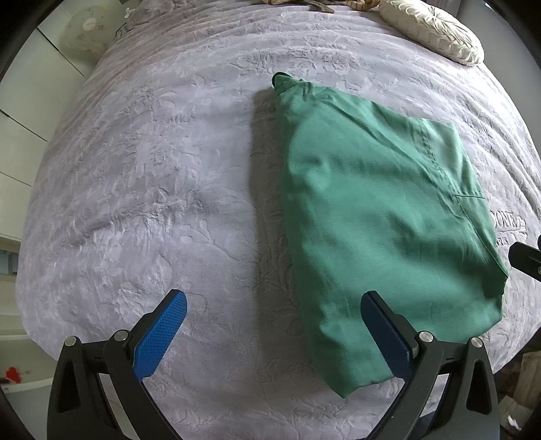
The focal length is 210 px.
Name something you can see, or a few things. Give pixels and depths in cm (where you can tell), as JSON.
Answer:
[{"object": "bed", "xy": [142, 176], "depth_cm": 27.1}, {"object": "cream pleated cushion", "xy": [432, 30]}]

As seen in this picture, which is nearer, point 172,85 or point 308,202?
point 308,202

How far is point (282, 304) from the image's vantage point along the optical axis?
0.695 ft

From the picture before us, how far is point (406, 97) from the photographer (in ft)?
0.81

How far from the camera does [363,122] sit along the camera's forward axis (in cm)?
20.4

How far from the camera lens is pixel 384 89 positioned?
0.26 meters

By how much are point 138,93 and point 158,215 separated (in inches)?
12.72

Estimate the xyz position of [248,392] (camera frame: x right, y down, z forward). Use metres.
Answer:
(-0.026, 0.186, 0.186)

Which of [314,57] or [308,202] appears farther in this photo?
[314,57]

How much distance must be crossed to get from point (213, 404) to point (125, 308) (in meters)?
0.17

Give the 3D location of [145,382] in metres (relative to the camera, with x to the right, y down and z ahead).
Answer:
(-0.176, 0.214, 0.194)

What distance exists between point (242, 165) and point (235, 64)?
0.25m

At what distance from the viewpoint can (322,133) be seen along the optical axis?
0.20 m

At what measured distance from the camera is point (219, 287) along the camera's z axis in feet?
0.73

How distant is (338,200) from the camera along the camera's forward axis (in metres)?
0.18

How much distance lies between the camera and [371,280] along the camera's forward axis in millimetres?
158

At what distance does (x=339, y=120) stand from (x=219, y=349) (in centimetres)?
29.4

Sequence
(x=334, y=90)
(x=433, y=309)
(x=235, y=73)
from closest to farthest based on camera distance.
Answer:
1. (x=433, y=309)
2. (x=334, y=90)
3. (x=235, y=73)
